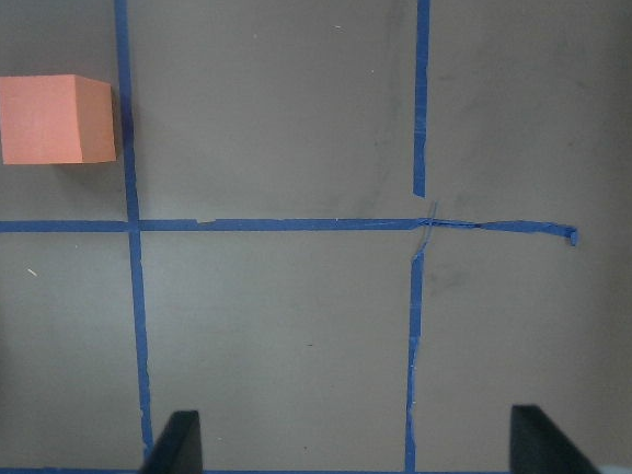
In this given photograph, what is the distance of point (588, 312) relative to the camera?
452 mm

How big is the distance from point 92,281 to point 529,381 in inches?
15.95

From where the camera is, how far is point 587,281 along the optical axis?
1.468ft

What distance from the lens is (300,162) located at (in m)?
0.432

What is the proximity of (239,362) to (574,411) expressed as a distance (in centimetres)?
31.2

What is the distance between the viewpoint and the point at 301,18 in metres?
0.411

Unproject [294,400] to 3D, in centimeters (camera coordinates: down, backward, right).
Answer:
(15.1, -47.1, -2.0)

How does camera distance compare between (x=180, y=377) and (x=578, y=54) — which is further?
(x=180, y=377)

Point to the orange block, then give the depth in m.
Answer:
[55,118], 0.369 m

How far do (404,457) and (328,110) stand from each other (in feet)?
1.073

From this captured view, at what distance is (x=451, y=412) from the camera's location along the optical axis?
47.1 centimetres

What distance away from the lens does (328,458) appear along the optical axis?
48.1 centimetres

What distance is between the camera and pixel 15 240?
0.447 meters

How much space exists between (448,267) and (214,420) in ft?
0.847

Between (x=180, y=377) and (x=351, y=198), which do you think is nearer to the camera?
(x=351, y=198)

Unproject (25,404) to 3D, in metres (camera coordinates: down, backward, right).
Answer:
(0.158, -0.474, -0.273)

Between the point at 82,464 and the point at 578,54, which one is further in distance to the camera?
the point at 82,464

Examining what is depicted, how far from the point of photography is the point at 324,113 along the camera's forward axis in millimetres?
424
